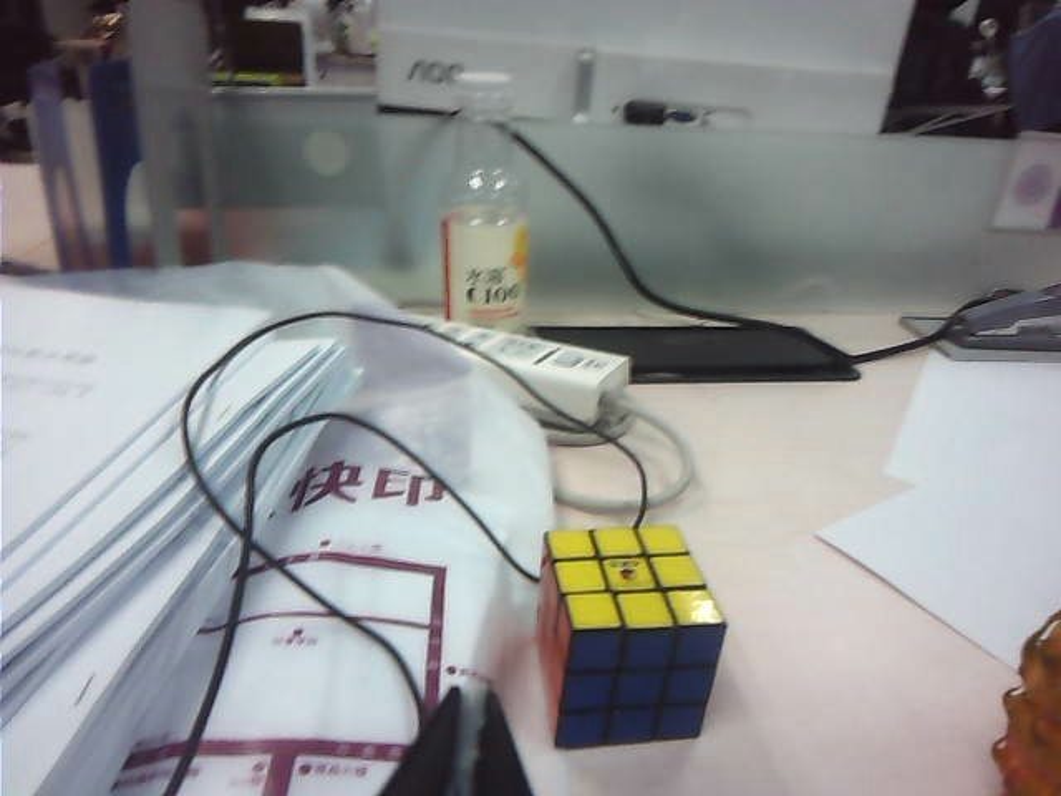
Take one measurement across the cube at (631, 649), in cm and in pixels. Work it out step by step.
Real size ≈ 7.9 cm
Edges: (627, 528), (635, 742)
Apparent size = √((635 - 627)² + (742 - 528)²) = 214 px
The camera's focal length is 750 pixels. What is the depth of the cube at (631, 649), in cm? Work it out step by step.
Depth = focal length · real size / apparent size = 750 · 7.9 / 214 = 27.7 cm
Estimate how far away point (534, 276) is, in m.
0.68
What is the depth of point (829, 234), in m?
0.71
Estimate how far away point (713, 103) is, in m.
0.78
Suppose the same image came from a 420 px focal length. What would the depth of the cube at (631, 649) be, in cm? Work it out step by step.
Depth = focal length · real size / apparent size = 420 · 7.9 / 214 = 15.5 cm
